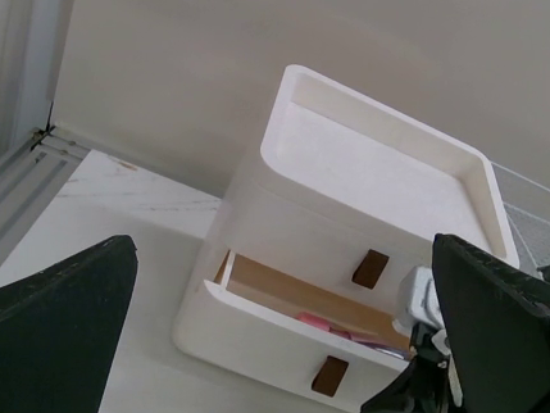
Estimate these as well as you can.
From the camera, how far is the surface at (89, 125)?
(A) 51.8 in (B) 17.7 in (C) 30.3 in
(C) 30.3 in
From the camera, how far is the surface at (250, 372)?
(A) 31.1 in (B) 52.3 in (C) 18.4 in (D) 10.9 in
(C) 18.4 in
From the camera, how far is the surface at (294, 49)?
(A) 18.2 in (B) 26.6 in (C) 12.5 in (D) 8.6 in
(B) 26.6 in
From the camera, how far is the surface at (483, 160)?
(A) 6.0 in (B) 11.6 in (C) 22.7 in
(C) 22.7 in
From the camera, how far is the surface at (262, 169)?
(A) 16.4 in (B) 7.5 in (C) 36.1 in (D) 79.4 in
(A) 16.4 in
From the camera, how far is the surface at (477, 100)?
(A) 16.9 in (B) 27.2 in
(B) 27.2 in
